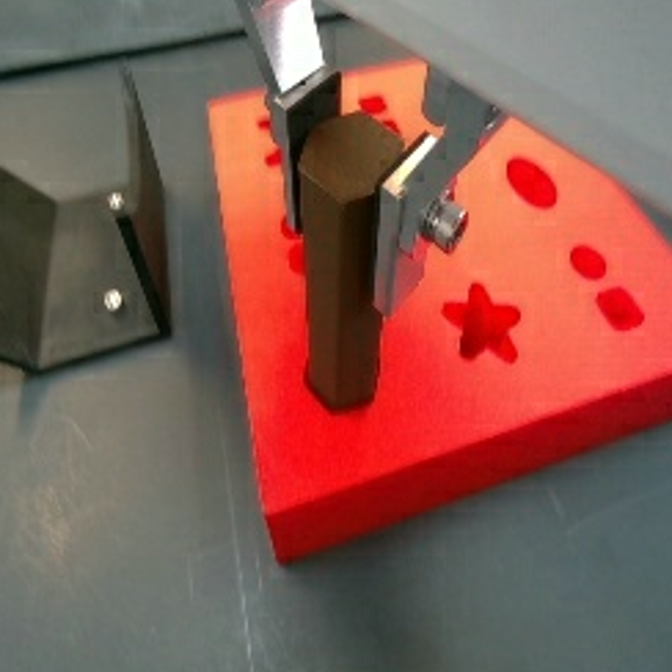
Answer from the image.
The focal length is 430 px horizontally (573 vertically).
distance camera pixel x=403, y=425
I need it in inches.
7.2

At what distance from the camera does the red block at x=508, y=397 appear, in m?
0.188

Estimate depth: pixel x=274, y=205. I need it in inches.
9.8

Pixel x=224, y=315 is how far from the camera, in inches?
10.9

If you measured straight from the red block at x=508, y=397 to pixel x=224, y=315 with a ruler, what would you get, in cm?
17.4

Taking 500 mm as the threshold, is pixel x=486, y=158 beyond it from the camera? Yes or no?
no

